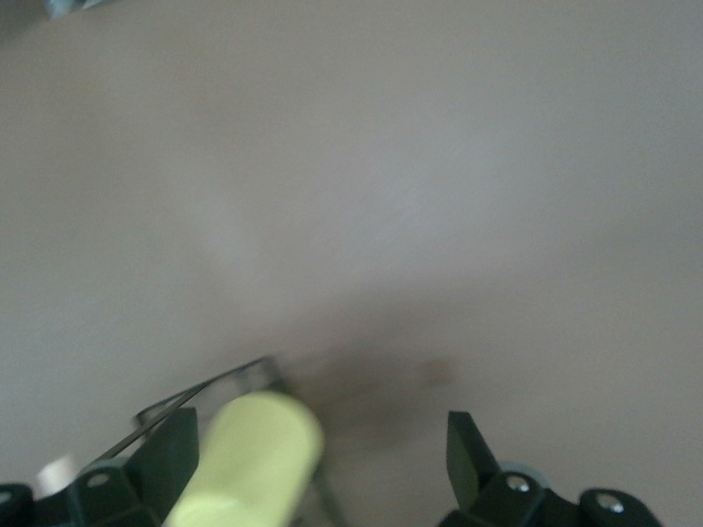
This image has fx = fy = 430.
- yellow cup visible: Y
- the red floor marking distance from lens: can't see any red floor marking
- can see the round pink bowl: N
